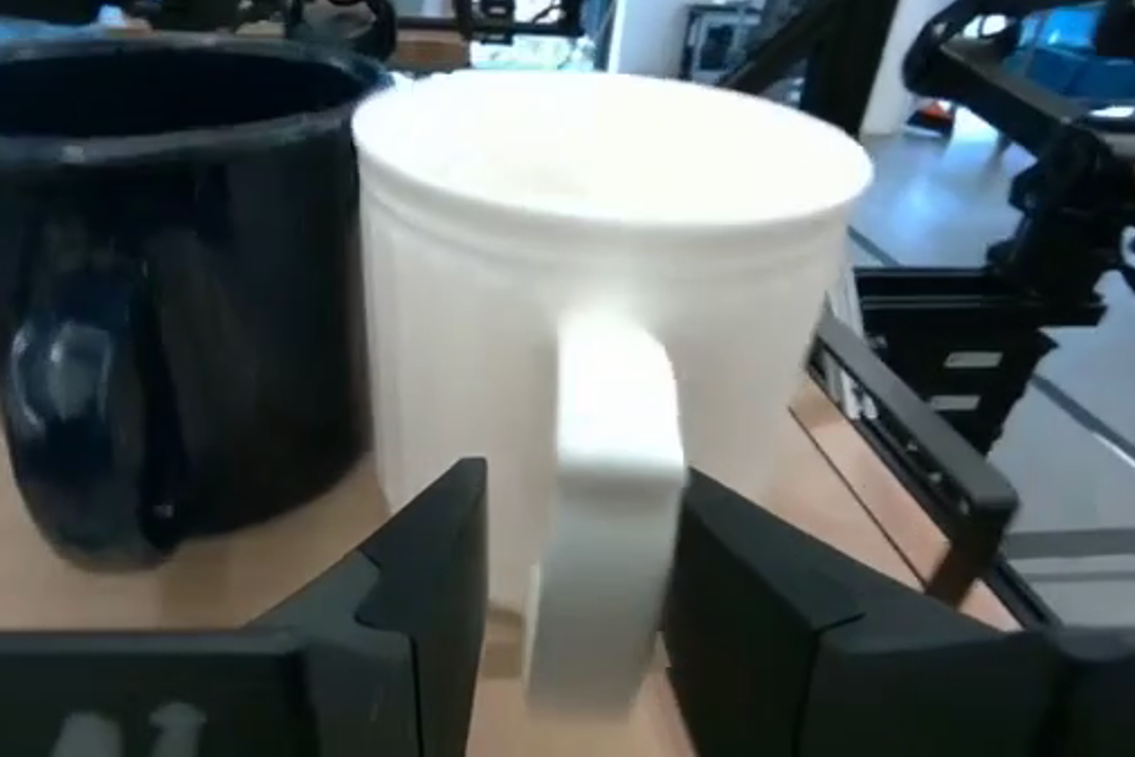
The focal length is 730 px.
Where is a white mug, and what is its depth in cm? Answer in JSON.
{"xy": [578, 275], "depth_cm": 9.3}
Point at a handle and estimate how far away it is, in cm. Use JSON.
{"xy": [93, 441], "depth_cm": 10.4}
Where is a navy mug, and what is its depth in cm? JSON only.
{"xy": [122, 169], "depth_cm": 10.9}
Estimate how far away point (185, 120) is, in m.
0.191
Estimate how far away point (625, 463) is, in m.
0.073
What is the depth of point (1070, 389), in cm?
216.6
